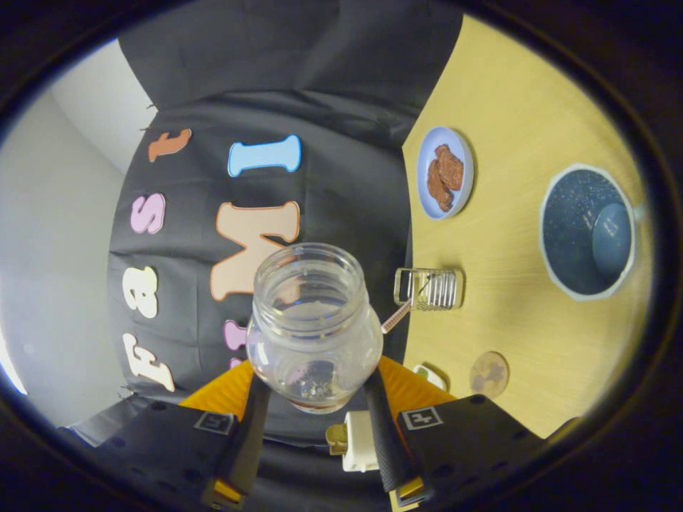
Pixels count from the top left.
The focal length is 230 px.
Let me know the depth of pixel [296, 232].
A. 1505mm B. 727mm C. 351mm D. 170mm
B

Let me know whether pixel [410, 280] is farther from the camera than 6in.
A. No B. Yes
B

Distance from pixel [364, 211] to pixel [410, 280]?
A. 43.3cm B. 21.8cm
A

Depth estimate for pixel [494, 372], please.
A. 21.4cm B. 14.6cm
A

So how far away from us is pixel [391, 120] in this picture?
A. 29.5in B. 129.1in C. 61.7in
A

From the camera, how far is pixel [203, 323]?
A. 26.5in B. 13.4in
A

